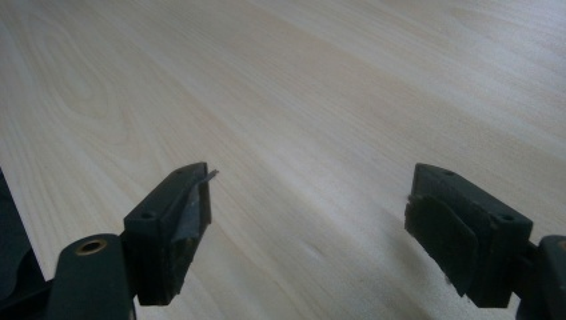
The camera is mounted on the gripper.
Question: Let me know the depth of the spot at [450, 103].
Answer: 14.5 cm

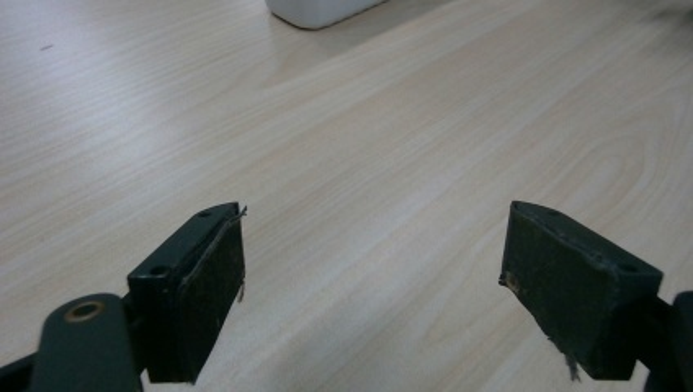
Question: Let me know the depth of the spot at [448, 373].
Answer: 12.7 cm

